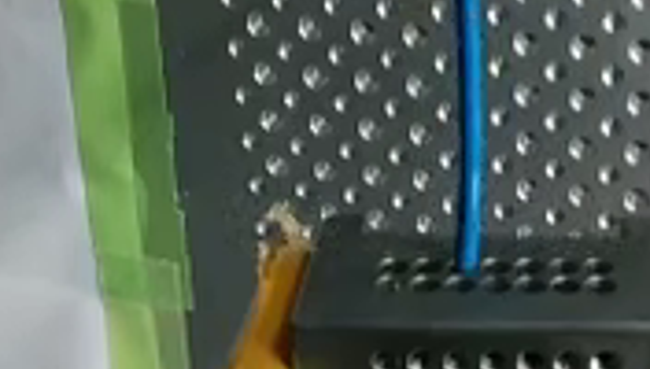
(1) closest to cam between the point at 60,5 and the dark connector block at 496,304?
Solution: the dark connector block at 496,304
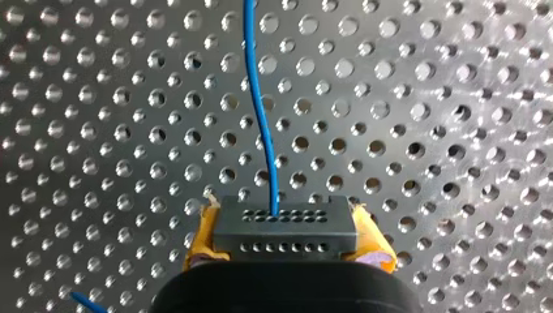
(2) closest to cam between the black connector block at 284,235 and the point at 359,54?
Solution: the black connector block at 284,235
